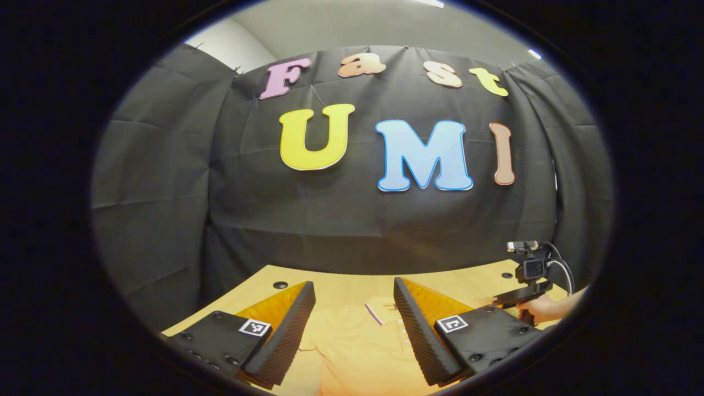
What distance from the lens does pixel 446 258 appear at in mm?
603

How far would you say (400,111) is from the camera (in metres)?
0.66

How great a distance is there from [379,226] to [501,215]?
0.56m

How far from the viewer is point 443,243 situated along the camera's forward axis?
1.982 ft

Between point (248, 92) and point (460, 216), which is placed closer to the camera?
point (460, 216)

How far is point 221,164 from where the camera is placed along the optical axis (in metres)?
0.75

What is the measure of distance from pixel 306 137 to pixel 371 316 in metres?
0.80

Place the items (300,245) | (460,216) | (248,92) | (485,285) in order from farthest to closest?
(248,92)
(300,245)
(460,216)
(485,285)

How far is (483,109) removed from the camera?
1.845 feet

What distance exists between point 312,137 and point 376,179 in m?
0.36

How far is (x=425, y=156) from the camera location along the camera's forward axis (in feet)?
2.03

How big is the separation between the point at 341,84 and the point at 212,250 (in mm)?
1246

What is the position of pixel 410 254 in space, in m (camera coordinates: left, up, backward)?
(-0.222, -0.223, -0.619)

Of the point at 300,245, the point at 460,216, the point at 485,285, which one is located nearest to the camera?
the point at 485,285

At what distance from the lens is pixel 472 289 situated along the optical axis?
1.401ft

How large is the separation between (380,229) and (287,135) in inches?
23.95

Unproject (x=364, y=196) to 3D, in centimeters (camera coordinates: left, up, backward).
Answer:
(-4.9, 2.9, -64.9)

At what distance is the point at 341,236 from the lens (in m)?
0.65

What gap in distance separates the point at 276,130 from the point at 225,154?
1.164 ft

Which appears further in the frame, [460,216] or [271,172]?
[271,172]

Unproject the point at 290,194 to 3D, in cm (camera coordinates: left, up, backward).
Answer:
(25.0, 3.7, -68.9)

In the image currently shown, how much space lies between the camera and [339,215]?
0.66m

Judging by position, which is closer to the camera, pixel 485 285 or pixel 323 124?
pixel 485 285
